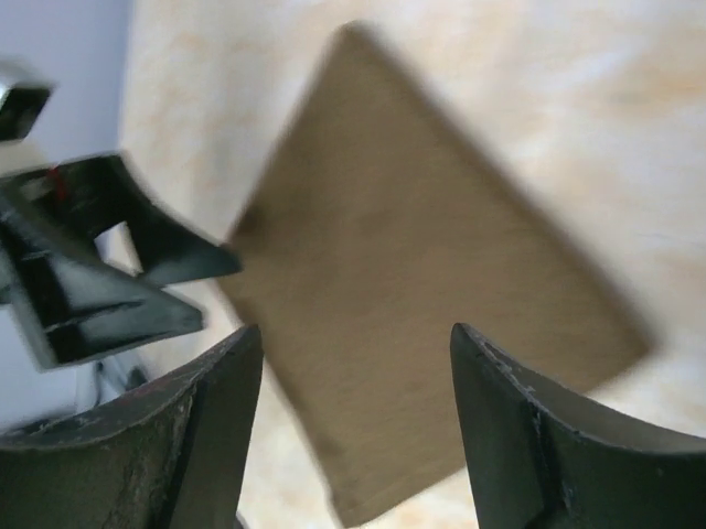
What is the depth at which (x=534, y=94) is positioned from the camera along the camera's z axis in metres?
0.219

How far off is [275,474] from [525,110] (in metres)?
0.339

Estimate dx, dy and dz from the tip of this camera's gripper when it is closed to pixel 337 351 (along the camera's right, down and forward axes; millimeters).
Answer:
(-12, 37, 177)

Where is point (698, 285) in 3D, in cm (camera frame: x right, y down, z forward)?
(13.3, 0.8, 17.6)

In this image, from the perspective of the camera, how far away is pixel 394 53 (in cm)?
27.7

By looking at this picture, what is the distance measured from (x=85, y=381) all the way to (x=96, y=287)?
60.8cm

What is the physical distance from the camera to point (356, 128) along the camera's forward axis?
0.300 metres

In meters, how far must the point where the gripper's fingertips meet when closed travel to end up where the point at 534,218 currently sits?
0.118

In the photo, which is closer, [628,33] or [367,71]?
[628,33]

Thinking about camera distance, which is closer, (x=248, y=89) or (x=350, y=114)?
(x=350, y=114)

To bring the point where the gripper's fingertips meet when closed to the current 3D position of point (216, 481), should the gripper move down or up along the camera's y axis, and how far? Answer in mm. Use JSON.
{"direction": "down", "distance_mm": 24}

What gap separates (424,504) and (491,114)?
226 millimetres

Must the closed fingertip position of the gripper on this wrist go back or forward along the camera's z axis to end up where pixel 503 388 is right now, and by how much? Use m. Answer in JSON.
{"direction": "back", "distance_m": 0.057}

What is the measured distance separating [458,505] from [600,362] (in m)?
0.122

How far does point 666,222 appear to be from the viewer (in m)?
0.183

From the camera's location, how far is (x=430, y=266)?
10.49 inches

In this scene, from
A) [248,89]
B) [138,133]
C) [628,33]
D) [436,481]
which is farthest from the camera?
[138,133]

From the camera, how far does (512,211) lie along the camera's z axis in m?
0.227

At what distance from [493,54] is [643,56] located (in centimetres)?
6.9

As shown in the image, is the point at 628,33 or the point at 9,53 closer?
the point at 628,33

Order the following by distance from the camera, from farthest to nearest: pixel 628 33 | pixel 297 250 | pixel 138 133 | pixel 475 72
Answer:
1. pixel 138 133
2. pixel 297 250
3. pixel 475 72
4. pixel 628 33

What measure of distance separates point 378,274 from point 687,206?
0.165m

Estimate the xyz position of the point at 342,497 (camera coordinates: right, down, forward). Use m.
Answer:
(-0.007, 0.164, 0.333)

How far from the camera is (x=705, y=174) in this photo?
0.173 metres

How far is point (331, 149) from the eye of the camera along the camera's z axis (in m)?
0.318

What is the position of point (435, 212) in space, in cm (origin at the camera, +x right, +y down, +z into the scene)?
(4.5, -2.9, 26.1)

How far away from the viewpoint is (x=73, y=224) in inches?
11.96
